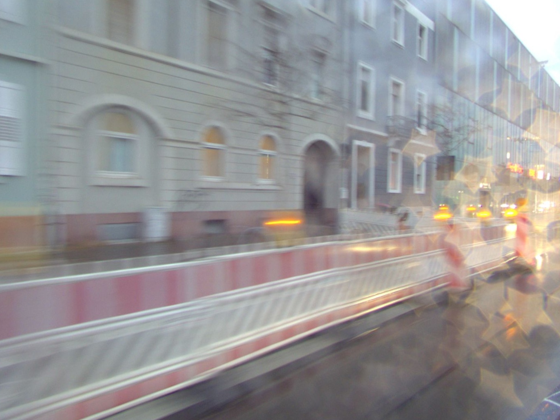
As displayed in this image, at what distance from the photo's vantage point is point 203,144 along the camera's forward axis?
41.3 ft

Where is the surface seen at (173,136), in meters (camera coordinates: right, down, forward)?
(-3.12, -2.07, 11.61)

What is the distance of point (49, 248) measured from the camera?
8.99 meters

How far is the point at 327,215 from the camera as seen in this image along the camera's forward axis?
62.0 ft

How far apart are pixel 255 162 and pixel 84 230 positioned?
21.2 ft

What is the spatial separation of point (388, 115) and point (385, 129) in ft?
2.44

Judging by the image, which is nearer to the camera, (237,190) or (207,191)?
(207,191)

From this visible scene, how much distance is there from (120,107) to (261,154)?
580 cm

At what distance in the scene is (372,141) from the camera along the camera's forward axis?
2076 centimetres

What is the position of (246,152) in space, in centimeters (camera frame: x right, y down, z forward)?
(-117, -192, 1396)

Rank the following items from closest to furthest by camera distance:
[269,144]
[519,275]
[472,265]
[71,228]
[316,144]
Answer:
[472,265]
[71,228]
[519,275]
[269,144]
[316,144]

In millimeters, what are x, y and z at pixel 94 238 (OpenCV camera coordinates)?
(-4794, 709, 10032)

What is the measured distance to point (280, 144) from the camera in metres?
15.4

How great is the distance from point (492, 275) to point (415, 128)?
539 inches

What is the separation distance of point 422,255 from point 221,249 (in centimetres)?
429

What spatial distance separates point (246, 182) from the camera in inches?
550

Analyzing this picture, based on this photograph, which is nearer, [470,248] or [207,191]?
[470,248]

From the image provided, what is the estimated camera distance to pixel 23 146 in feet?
28.0

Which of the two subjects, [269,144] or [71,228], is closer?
[71,228]

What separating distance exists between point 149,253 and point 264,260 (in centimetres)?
265

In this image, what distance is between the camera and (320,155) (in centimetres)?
1854

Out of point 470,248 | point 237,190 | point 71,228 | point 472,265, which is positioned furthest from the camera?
point 237,190

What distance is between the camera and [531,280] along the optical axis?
10345 millimetres
